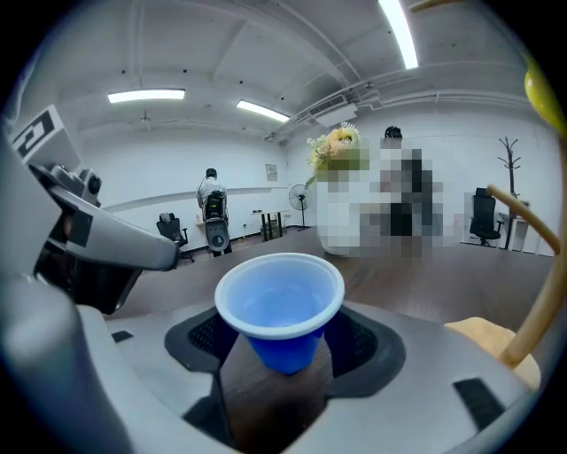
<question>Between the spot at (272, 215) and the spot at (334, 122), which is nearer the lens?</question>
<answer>The spot at (334, 122).</answer>
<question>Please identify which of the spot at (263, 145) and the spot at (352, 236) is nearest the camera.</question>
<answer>The spot at (352, 236).</answer>
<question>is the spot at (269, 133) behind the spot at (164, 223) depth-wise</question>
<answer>Yes.</answer>
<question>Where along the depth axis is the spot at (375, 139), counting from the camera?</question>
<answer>2.18 m.</answer>
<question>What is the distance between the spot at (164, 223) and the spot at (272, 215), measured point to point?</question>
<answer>2.78 m.</answer>
